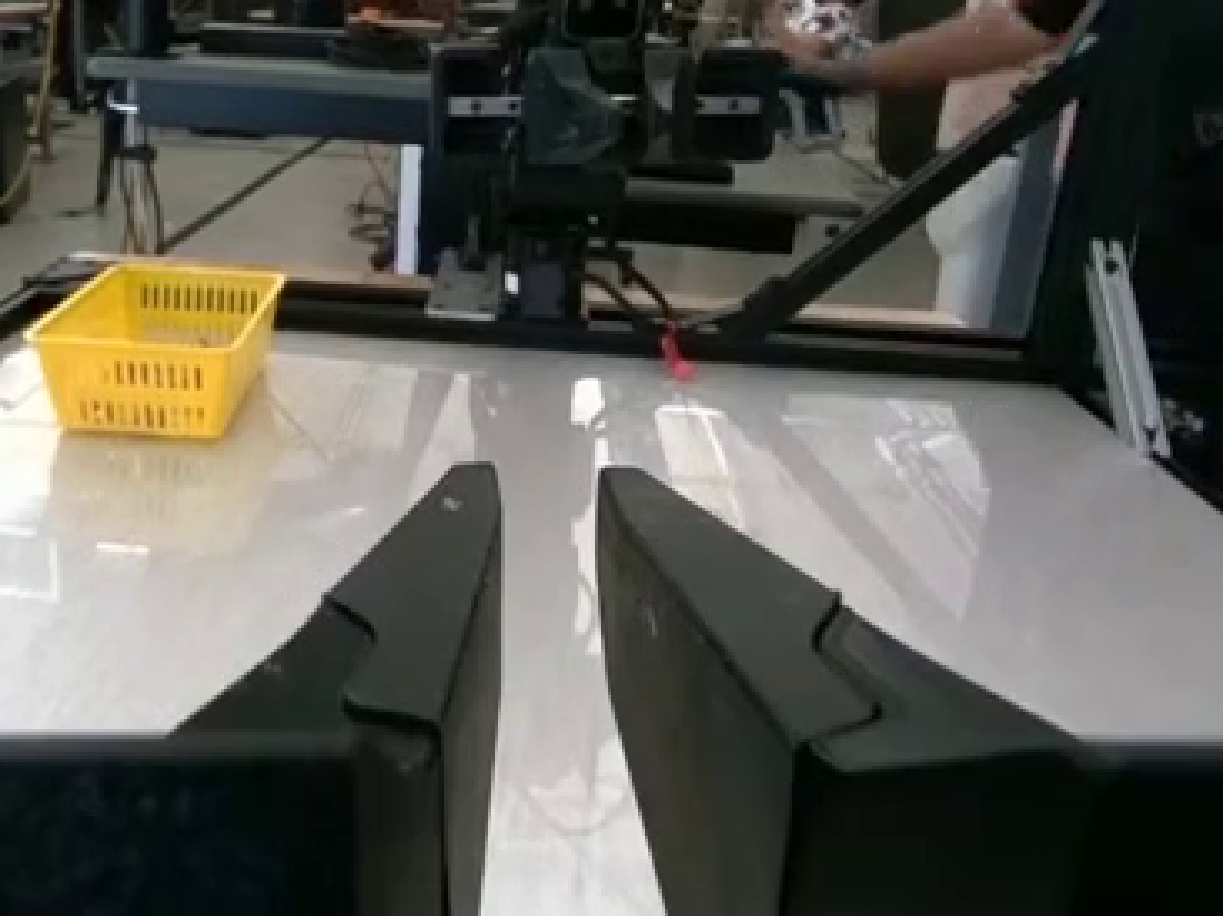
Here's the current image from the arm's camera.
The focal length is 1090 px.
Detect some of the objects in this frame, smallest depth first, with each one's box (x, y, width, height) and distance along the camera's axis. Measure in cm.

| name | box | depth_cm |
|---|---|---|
| yellow plastic basket | [27, 264, 257, 174] | 58.5 |
| black desk | [87, 50, 344, 157] | 120.7 |

